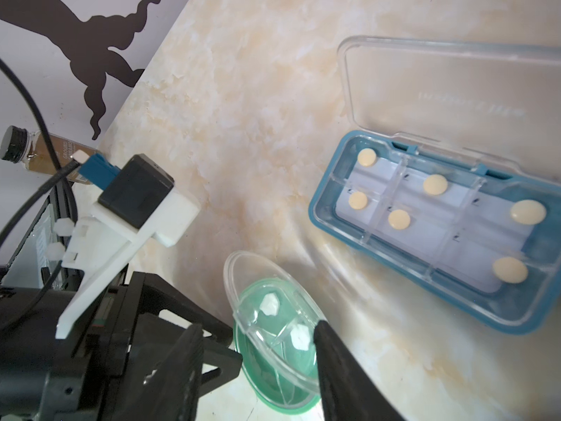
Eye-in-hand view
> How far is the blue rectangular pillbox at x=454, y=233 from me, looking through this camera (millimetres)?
roughly 139 mm
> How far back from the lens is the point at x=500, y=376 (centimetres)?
roughly 12.6 cm
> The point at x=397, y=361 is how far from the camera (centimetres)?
roughly 14.4 cm
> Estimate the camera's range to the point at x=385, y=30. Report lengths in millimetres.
roughly 184 mm
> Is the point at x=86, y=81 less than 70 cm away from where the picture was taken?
yes
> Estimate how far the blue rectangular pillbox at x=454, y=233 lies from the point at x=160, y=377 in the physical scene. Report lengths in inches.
roughly 6.0 in
